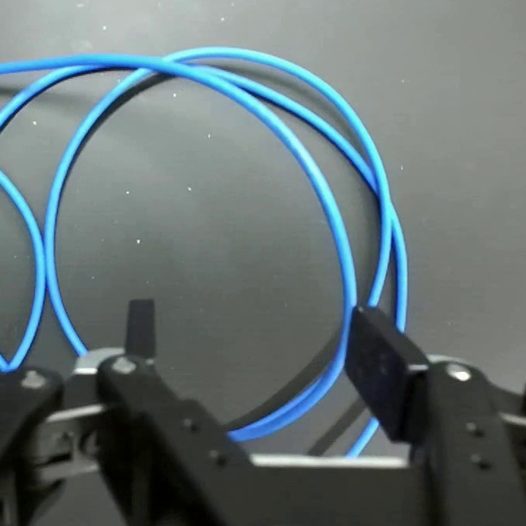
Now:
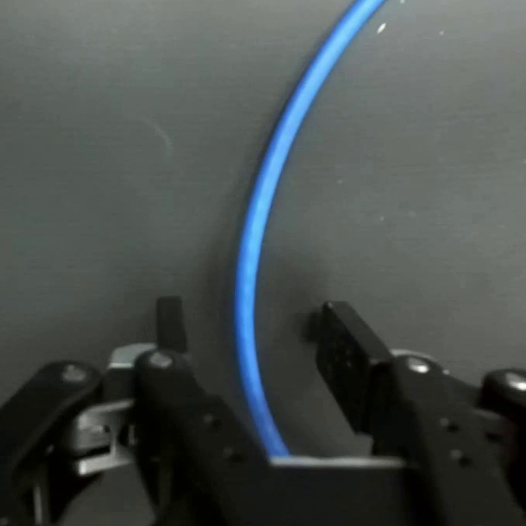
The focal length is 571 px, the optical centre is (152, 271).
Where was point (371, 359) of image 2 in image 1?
on the gripper
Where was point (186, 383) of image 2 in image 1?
on the gripper
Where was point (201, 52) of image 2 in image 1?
out of view
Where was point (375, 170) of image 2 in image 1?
out of view
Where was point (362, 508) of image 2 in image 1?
on the gripper
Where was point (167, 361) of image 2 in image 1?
on the gripper
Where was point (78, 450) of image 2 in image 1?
on the gripper
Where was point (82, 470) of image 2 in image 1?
on the gripper
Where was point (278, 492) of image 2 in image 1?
on the gripper
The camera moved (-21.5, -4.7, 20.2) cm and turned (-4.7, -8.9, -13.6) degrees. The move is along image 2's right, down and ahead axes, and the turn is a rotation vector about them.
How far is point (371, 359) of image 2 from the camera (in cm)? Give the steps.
In image 1: it moves with the camera, so can't triangulate
Estimated depth ≈ 13.2 cm
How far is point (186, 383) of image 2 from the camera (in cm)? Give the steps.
In image 1: it moves with the camera, so can't triangulate
Estimated depth ≈ 11.5 cm
